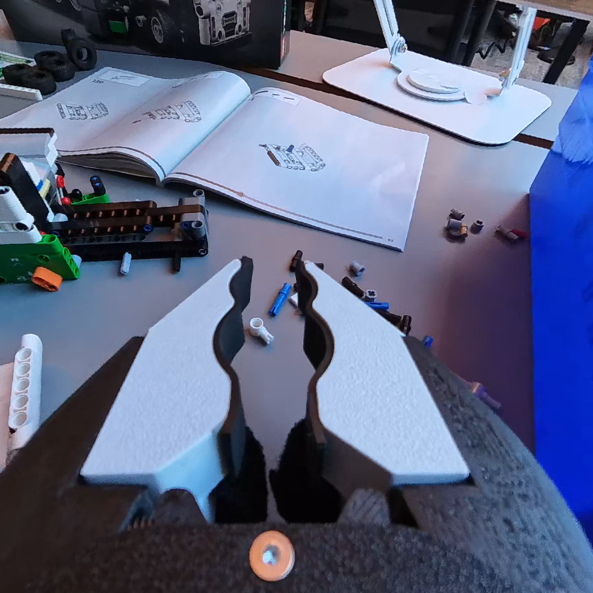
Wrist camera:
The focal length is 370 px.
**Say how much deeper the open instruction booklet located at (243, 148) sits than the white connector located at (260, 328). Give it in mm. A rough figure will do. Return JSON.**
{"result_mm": 112}

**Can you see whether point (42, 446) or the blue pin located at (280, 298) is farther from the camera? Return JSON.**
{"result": "blue pin located at (280, 298)"}

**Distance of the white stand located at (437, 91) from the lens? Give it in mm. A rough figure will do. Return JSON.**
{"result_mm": 419}

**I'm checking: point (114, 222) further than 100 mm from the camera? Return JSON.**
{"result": true}

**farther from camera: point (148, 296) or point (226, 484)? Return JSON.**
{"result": "point (148, 296)"}

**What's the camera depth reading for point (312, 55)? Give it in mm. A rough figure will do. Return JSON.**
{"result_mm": 497}

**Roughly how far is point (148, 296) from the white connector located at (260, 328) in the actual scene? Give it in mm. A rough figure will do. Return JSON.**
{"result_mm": 74}

